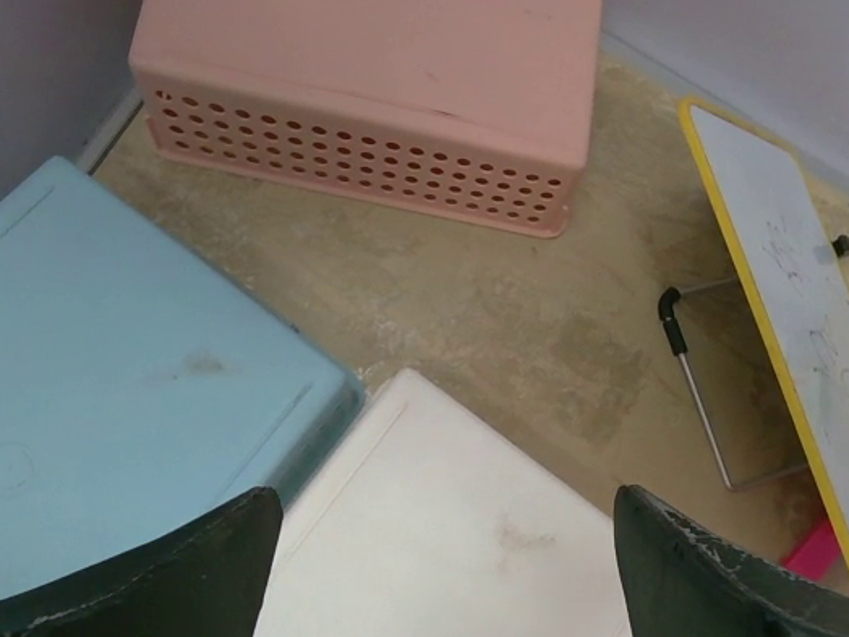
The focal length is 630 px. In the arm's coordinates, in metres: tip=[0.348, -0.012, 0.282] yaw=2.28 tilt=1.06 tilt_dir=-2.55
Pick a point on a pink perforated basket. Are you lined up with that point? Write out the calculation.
Pink perforated basket: pixel (433, 106)
Spot straight below the gripper: (387, 519)
Error right in the picture ≈ 0.020 m
Error up in the picture ≈ 0.240 m
Picture right, in the arm's axes = (cos(yaw), sin(yaw)) = (cos(2.28), sin(2.28)) = (-0.651, 0.759)
Picture up, in the arm's axes = (-sin(yaw), cos(yaw)) = (-0.759, -0.651)
Move = error right × picture right + error up × picture up = 0.020 × (-0.651, 0.759) + 0.240 × (-0.759, -0.651) = (-0.195, -0.141) m
Goal = tip + move = (0.348, -0.012) + (-0.195, -0.141) = (0.153, -0.153) m
Distance to move = √((-0.195)² + (-0.141)²) = 0.241 m
Lined up (within 0.02 m)? 0.241 ≥ 0.02, so no
